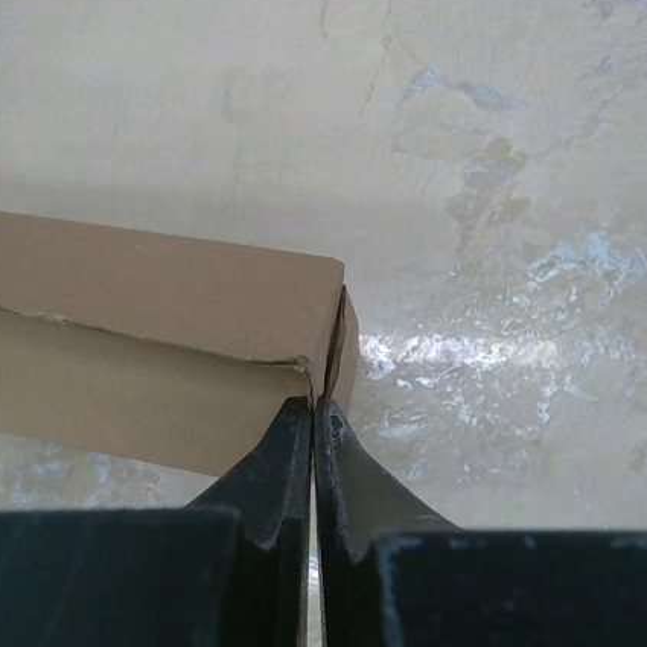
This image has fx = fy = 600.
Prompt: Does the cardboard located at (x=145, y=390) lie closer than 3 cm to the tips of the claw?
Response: no

